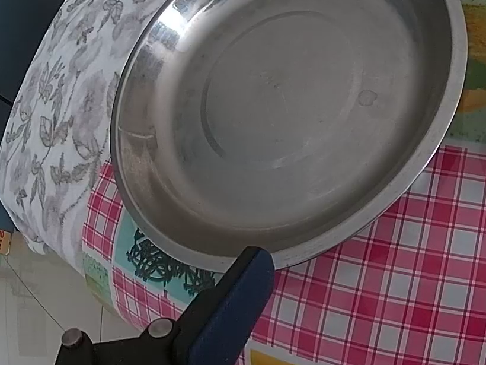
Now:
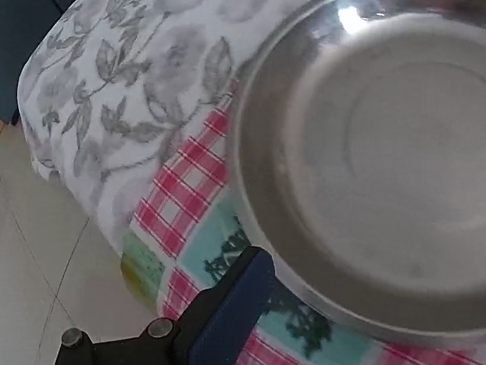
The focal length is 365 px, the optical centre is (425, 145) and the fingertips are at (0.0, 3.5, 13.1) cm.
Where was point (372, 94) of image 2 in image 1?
[219, 68]
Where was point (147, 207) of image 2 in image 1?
[88, 228]
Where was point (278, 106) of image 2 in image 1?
[148, 111]
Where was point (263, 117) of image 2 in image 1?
[136, 123]
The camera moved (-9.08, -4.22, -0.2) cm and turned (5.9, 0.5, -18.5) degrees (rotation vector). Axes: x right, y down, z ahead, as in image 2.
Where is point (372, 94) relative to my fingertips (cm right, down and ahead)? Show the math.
In image 1: (219, 68)
Lens distortion: too large to triangulate
Estimated depth ~ 22.8 cm
Right of the camera = (x - centre x) * depth / focal length = (372 - 425) * 22.8 / 365 = -3.3 cm
Down from the camera = (y - centre y) * depth / focal length = (94 - 145) * 22.8 / 365 = -3.2 cm
Offset = (right, down, depth) - fingertips = (-3.3, -3.2, 22.8) - (0.0, 3.5, 13.1) = (-3.3, -6.7, 9.7) cm
Between the fingers? no
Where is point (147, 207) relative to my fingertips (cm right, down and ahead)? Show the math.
In image 1: (88, 228)
Lens distortion: too large to triangulate
Estimated depth ~ 17.5 cm
Right of the camera ~ -17.2 cm
Down from the camera ~ 3.8 cm
Offset = (right, down, depth) - fingertips = (-17.2, 3.8, 17.5) - (0.0, 3.5, 13.1) = (-17.2, 0.3, 4.4) cm
Between the fingers? no
